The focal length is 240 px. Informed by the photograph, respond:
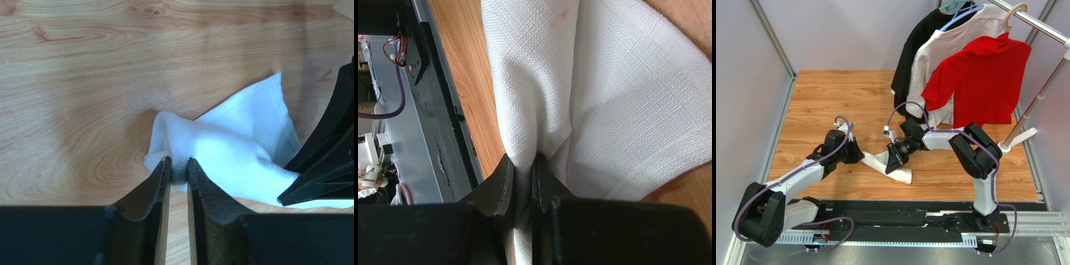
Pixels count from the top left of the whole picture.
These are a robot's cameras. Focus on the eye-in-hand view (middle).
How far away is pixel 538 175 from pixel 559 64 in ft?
0.172

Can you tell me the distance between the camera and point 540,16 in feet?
0.332

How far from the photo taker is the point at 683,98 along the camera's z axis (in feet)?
0.298

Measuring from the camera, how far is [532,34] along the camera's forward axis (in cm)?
10.3

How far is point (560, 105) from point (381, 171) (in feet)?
3.088

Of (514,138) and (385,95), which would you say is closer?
(514,138)

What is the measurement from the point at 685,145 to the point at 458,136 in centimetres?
23.9

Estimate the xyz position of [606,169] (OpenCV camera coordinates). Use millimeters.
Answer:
(36, 19, 122)

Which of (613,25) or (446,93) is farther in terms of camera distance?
(446,93)

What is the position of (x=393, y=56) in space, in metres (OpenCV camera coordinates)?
(-0.234, -0.126, 0.379)

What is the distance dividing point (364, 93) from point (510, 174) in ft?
12.631

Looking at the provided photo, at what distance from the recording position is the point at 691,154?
0.302 feet

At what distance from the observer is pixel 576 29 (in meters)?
0.117

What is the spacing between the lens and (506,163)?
12.0 centimetres

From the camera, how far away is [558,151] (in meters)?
0.137

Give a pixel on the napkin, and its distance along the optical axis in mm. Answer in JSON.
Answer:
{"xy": [622, 99], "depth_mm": 108}

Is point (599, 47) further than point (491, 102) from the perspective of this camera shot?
No

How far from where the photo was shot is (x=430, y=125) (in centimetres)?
33.4
